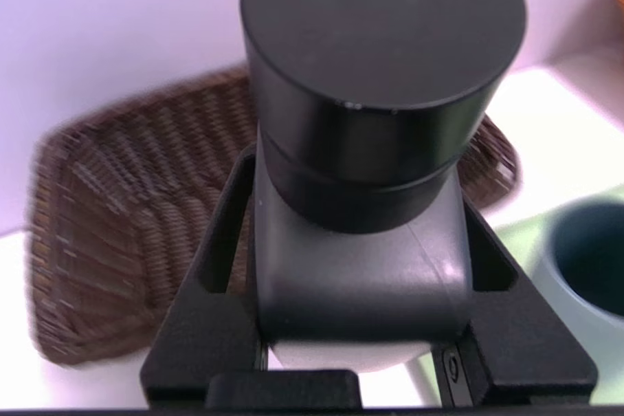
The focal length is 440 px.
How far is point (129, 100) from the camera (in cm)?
34.7
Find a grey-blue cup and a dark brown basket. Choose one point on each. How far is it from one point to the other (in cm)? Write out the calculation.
Grey-blue cup: pixel (622, 279), depth ≈ 25.0 cm
Dark brown basket: pixel (134, 163), depth ≈ 37.0 cm
Difference in the image plane ≈ 32.8 cm
Depth difference = 37.0 - 25.0 = 12.0 cm
Straight-line distance = √(difference in the image plane² + depth difference²) = √(32.8² + 12.0²) = 34.9 cm
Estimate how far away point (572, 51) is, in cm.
45.8
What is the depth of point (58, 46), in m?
0.308
